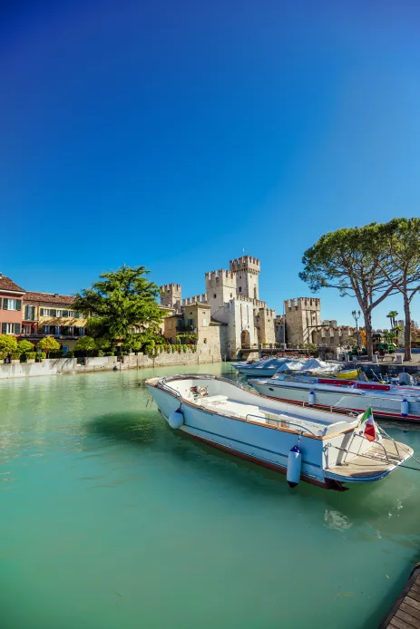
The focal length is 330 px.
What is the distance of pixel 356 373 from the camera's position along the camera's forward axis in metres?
19.0

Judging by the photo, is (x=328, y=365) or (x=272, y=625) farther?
(x=328, y=365)

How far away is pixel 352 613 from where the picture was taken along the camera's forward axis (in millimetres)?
3604

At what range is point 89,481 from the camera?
703cm

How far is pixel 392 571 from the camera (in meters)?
4.20

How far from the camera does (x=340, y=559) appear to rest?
176 inches

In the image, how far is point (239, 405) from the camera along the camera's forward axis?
1018cm

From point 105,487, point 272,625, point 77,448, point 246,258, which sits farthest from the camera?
point 246,258

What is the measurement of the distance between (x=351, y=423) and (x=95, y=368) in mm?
30637

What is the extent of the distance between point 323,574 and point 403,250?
2350 centimetres

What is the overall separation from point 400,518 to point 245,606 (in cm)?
329

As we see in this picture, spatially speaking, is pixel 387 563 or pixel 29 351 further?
pixel 29 351

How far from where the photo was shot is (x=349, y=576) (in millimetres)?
4148

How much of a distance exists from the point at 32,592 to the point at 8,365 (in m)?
26.7

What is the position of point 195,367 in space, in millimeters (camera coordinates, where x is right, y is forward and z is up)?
(-1895, 43125, -6930)

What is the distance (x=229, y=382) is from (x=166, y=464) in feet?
12.5

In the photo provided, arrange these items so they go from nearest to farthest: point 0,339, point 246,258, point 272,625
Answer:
point 272,625 → point 0,339 → point 246,258

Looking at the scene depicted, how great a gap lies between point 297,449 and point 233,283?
5792 centimetres

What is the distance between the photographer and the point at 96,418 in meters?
12.9

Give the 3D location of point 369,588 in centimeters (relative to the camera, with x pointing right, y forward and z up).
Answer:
(190, 393, -327)

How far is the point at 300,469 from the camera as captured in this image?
643 cm

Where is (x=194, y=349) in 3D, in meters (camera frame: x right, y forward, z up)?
(-2.30, 49.16, -5.20)

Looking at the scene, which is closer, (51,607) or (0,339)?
(51,607)
